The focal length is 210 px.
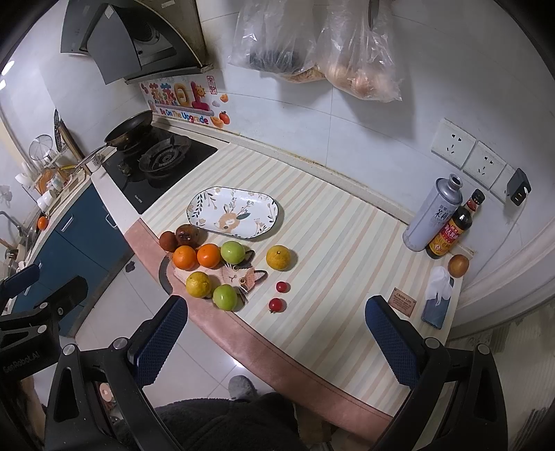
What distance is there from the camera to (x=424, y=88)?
0.269 meters

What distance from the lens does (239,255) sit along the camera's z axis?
504 millimetres

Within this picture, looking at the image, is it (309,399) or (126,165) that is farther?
(126,165)

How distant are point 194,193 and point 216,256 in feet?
0.955

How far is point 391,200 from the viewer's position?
556mm

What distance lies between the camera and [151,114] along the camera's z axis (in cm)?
85.8

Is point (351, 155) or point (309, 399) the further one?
point (351, 155)

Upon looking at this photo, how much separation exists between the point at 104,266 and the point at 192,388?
1.093 meters

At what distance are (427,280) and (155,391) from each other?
155.0 cm

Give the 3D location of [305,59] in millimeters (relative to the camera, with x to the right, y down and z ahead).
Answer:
(63, -375, 338)

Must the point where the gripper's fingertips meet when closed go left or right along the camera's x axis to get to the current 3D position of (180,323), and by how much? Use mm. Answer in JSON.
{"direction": "left", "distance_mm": 53}

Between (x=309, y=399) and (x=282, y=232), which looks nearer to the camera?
(x=309, y=399)

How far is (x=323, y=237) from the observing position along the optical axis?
55.8cm

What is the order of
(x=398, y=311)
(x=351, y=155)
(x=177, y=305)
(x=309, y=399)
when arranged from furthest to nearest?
(x=351, y=155) > (x=398, y=311) > (x=309, y=399) > (x=177, y=305)

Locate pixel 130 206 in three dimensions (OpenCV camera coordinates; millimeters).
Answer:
(-558, -113, 685)

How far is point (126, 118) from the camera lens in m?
0.971

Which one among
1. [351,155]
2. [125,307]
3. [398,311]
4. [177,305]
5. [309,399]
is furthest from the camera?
[125,307]

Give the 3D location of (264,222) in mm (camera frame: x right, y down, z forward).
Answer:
(-30, -37, 585)

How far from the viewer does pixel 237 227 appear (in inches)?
23.00

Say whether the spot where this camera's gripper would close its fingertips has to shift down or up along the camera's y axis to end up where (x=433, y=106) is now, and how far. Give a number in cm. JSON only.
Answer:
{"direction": "up", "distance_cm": 29.9}

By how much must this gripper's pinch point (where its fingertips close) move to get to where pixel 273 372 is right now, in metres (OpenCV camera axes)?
(-0.006, 0.254, 0.262)

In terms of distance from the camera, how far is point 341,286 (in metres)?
0.485

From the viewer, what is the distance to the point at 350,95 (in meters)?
0.399

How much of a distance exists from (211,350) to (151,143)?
121.6cm

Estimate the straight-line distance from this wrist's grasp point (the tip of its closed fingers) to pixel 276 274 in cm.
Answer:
38.9

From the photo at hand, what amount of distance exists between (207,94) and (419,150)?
0.758m

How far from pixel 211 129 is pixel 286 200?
1.729 feet
